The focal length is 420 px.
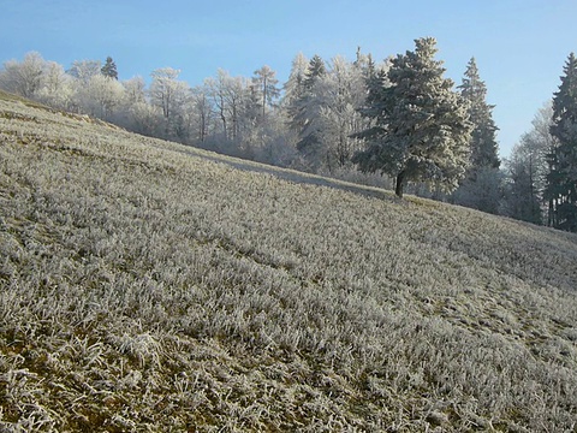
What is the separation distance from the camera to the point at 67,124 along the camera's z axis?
1096 inches

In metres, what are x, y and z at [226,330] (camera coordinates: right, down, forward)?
(-0.81, 1.50, 5.59)

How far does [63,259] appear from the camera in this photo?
654 centimetres

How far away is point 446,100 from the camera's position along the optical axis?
22283 mm

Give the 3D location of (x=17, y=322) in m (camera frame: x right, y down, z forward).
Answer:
(-2.80, 1.10, 4.58)

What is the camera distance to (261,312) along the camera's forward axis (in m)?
6.24

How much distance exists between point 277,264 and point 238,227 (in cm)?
230

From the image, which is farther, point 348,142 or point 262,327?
point 348,142

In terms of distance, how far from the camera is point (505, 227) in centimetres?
2286

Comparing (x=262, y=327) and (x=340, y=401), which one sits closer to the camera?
(x=340, y=401)

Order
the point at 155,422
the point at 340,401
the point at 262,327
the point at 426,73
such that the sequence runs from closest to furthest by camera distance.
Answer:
the point at 155,422, the point at 340,401, the point at 262,327, the point at 426,73

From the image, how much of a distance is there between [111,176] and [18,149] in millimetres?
3478

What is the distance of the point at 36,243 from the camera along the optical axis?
7.00 metres

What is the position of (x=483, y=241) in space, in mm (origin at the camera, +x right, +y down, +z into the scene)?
(8794, 1107, 18121)

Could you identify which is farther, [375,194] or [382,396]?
[375,194]

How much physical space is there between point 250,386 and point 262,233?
6.92m

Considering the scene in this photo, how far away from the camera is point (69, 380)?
4061 mm

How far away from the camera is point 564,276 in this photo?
15718 mm

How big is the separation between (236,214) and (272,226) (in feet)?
4.06

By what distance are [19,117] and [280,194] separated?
16880 mm

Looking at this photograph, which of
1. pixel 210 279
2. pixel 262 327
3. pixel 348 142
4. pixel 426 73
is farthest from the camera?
pixel 348 142

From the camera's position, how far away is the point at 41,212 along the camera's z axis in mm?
8858

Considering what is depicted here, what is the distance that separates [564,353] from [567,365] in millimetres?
794
